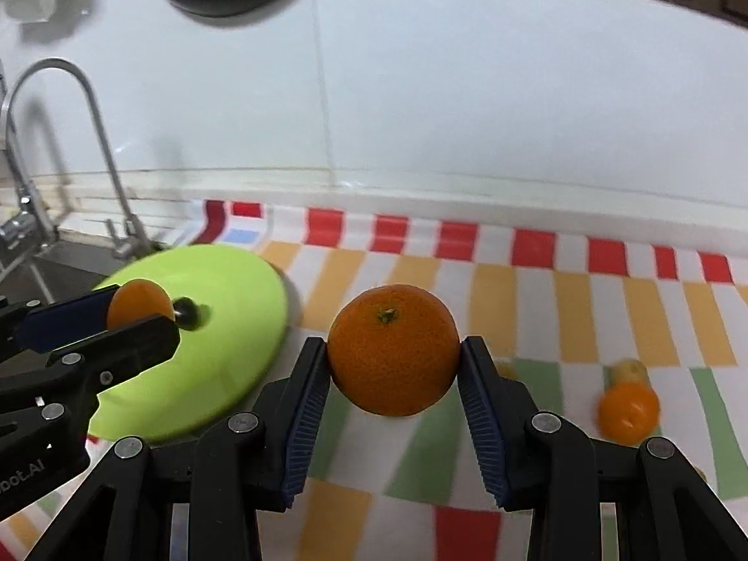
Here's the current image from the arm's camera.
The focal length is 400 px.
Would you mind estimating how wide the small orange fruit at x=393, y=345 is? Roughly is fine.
It measures about 4 cm.
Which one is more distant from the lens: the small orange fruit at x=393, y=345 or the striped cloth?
the striped cloth
